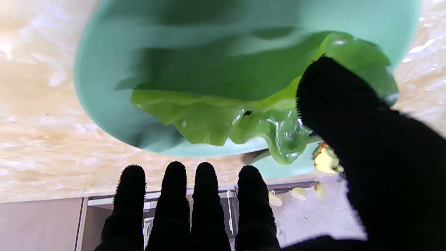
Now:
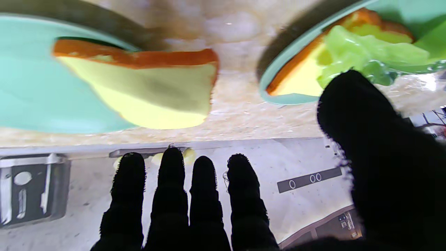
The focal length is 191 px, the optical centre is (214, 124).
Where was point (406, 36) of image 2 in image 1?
out of view
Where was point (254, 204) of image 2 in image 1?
on the gripper
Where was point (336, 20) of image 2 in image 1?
out of view
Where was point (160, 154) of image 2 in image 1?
[297, 188]
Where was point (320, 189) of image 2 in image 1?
out of view
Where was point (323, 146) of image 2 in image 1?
out of view
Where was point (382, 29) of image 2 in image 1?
out of view
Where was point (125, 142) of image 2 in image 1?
[273, 179]
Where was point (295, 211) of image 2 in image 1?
out of view
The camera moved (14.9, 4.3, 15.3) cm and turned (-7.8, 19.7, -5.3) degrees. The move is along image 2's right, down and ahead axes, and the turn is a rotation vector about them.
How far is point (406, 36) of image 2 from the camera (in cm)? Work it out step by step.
Match in image 1: out of view, so can't triangulate
Depth ≈ 15.9 cm
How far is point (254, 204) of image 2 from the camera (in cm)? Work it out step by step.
Match in image 1: it moves with the camera, so can't triangulate
Depth ≈ 10.1 cm
